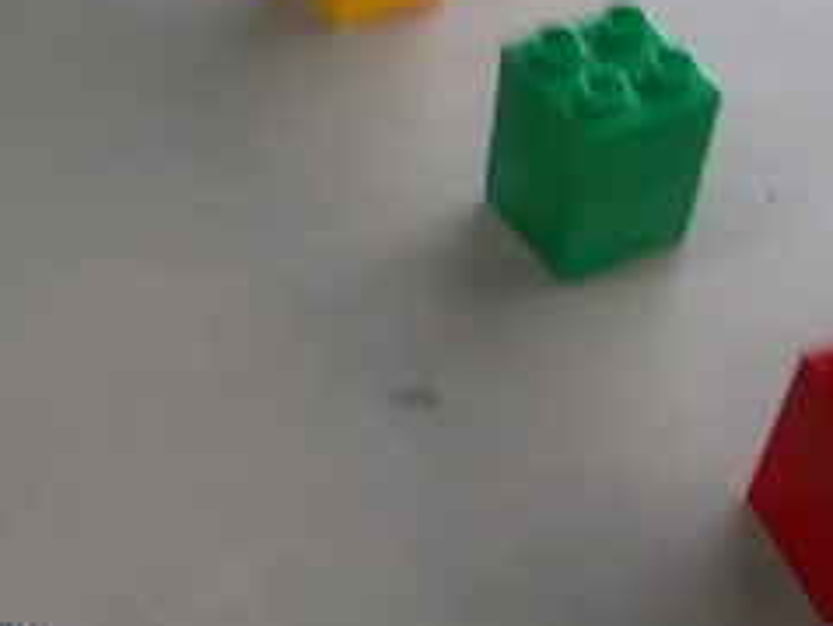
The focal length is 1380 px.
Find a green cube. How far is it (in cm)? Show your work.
Position in the image: (607, 110)
Opposite edges: (587, 274), (619, 6)
Span in pixels = √((619 - 587)² + (274 - 6)²) = 270 px
Real span ≈ 5.0 cm
Depth = focal length × real span / span in pixels = 1380 × 5.0 / 270 = 25.6 cm
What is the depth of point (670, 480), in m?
0.242
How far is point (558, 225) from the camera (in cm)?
26.2
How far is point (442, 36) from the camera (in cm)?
31.5
